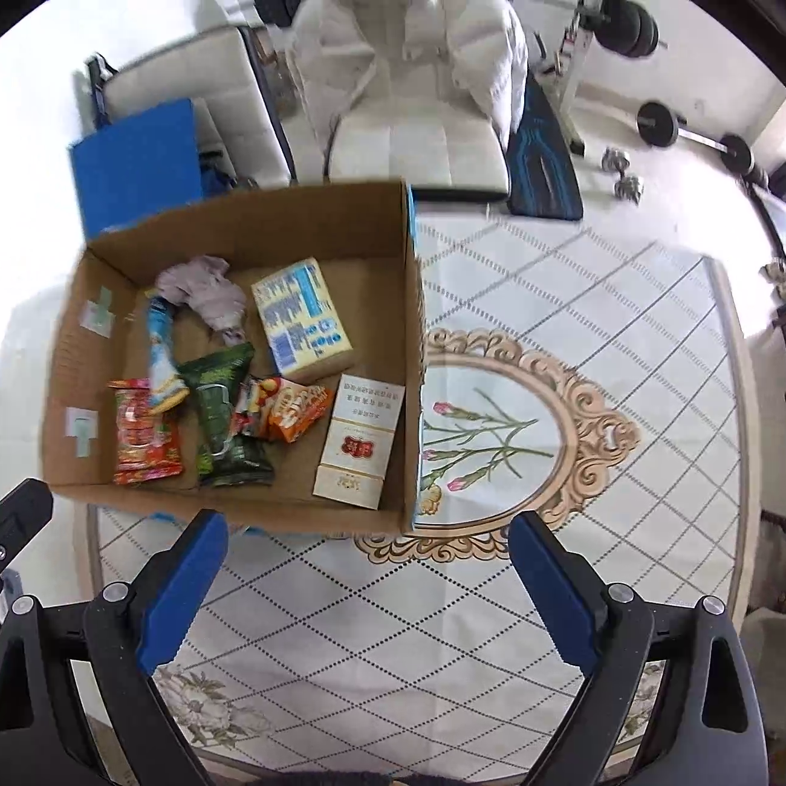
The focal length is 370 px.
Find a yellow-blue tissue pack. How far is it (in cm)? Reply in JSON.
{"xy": [299, 320], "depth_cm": 28.9}
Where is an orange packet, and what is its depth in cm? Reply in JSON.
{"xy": [286, 407], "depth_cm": 27.6}
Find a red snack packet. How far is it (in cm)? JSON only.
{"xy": [142, 433], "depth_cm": 30.9}
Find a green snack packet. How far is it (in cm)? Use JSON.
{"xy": [225, 418], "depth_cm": 28.9}
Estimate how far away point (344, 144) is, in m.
0.727
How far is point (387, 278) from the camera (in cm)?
33.6
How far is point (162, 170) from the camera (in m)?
0.553
